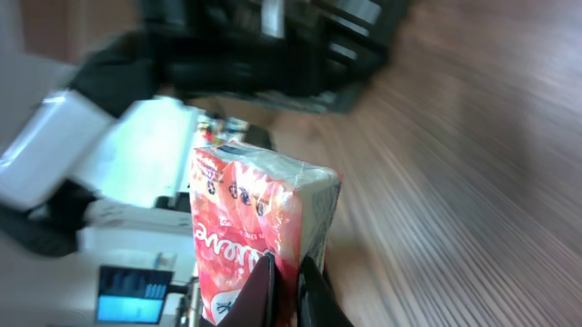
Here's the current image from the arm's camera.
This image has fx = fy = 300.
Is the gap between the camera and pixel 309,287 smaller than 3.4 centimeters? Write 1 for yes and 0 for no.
0
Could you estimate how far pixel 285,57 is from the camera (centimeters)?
26.3 centimeters.
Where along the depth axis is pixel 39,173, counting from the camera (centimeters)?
30.2 centimeters.
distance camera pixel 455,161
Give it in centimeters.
29.1 centimeters.
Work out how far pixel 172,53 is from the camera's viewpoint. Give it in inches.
10.3 inches.
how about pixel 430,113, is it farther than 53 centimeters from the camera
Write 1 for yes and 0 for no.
0
